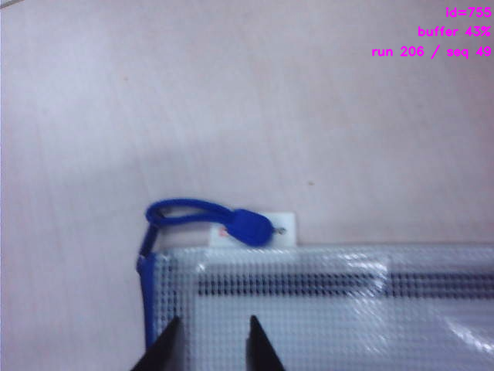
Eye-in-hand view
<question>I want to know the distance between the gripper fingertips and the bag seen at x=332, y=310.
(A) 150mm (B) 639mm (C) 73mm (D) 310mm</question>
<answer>(C) 73mm</answer>
